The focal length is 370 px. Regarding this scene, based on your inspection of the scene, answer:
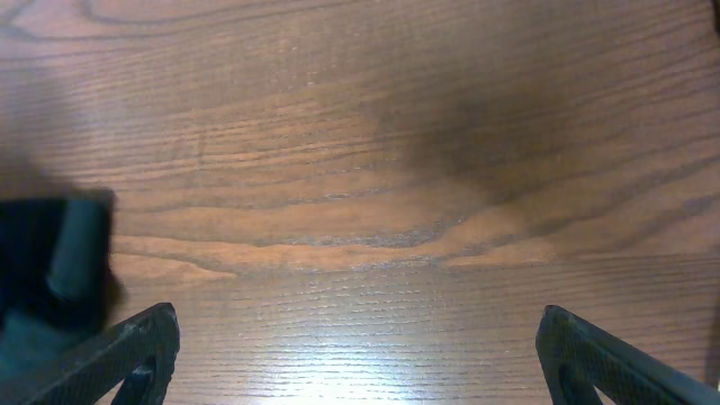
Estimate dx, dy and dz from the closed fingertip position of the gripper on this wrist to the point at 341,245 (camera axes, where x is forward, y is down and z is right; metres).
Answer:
(0.142, -0.006, -0.010)

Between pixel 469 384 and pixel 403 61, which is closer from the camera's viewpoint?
pixel 469 384

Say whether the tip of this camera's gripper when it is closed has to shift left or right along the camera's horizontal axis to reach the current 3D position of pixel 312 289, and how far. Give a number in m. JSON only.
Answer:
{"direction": "left", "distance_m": 0.029}

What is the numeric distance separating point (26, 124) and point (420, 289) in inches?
14.31

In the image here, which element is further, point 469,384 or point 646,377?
point 469,384

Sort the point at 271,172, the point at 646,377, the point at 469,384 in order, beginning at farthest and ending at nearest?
the point at 271,172, the point at 469,384, the point at 646,377

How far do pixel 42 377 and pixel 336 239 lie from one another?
7.25 inches

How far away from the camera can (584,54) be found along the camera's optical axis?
0.22 metres

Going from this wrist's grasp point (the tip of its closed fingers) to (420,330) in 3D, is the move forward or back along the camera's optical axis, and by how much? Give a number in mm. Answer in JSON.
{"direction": "forward", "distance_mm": 123}

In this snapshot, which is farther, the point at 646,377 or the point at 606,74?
the point at 606,74

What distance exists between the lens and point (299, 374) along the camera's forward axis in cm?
23.0

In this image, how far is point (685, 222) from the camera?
196 millimetres

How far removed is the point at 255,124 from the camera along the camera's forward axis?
266 millimetres

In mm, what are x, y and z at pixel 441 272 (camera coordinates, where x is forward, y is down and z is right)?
(221, 43, 51)

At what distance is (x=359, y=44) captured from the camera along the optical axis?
0.26 metres

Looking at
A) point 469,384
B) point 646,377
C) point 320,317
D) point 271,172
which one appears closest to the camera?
point 646,377

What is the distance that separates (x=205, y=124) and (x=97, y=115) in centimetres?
10.5

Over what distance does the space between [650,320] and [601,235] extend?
4.9 cm

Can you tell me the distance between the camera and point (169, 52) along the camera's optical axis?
29.4cm

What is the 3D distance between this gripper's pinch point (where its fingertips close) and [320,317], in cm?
14.6

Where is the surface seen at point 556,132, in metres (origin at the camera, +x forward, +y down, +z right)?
(0.218, -0.041, 0.120)

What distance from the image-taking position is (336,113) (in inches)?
9.96

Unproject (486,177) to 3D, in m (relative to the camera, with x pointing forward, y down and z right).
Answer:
(0.223, -0.015, 0.080)

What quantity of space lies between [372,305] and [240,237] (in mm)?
103

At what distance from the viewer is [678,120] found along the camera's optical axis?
204mm

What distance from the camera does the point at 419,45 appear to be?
0.811 feet

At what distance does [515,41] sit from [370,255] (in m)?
0.17
